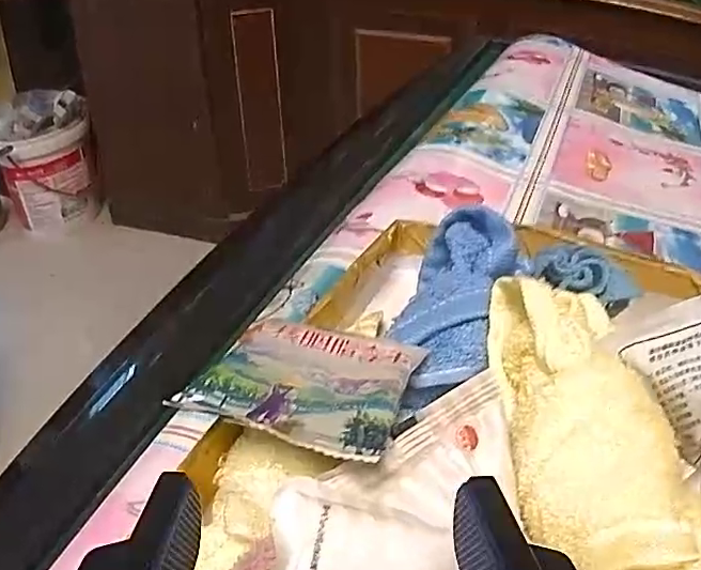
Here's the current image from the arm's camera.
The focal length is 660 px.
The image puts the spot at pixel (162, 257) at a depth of 171.6 cm.
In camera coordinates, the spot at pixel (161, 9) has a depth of 140.3 cm.
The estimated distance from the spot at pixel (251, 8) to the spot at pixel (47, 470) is 137.2 cm.
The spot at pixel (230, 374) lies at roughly 21.1 cm from the camera.
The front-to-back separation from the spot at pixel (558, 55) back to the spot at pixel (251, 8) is 76.7 cm.
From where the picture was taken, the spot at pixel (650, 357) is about 22.5 cm away.
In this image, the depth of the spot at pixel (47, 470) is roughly 25.2 cm.
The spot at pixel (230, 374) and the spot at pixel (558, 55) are 58.0 cm apart.
